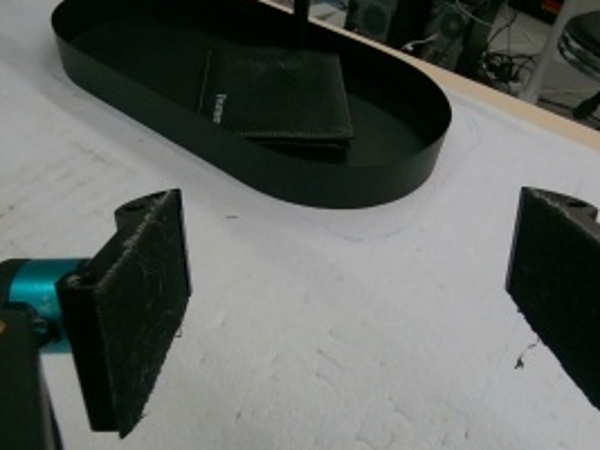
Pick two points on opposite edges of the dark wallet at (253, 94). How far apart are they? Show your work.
Actual size ≈ 9.4 cm
Edge pixels: (202, 91), (347, 101)
Size in pixels = √((347 − 202)² + (101 − 91)²) = 145 px
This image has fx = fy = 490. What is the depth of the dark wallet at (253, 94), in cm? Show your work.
Depth = focal length × actual size / size in pixels = 490 × 9.4 / 145 = 31.8 cm
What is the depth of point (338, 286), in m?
0.23
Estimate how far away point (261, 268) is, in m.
0.23
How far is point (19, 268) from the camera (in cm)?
8.7
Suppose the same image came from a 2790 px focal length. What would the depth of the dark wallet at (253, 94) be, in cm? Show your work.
Depth = focal length × actual size / size in pixels = 2790 × 9.4 / 145 = 180.9 cm
